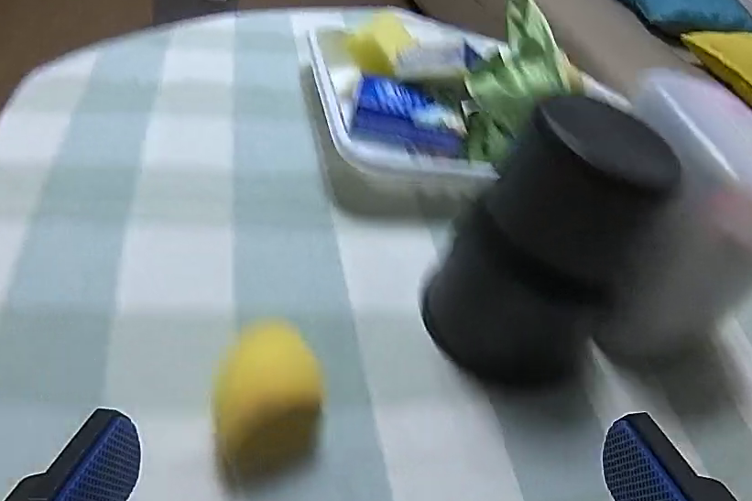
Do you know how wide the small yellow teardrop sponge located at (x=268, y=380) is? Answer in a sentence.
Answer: It's about 0.036 m across.
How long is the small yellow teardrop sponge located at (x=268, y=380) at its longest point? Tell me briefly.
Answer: 0.053 m or so.
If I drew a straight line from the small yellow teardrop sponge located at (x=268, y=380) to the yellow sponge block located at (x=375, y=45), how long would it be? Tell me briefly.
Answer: Estimated: 0.273 m.
